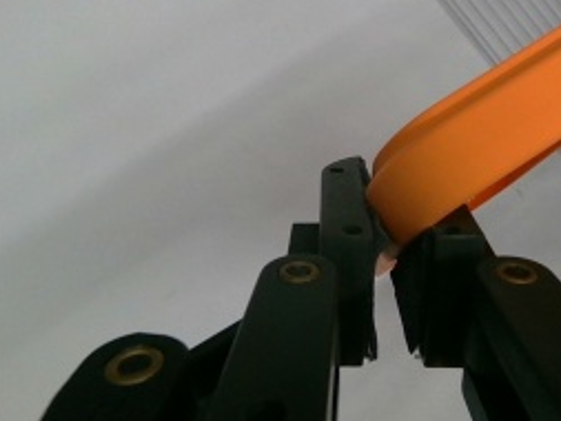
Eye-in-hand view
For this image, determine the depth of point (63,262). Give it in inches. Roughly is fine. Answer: 9 in
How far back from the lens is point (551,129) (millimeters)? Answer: 77 mm
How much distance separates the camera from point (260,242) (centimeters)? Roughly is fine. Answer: 25 cm
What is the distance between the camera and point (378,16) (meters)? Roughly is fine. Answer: 0.28 m
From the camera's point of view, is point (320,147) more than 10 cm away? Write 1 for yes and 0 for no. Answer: 1
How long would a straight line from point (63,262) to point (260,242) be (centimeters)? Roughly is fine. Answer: 9 cm
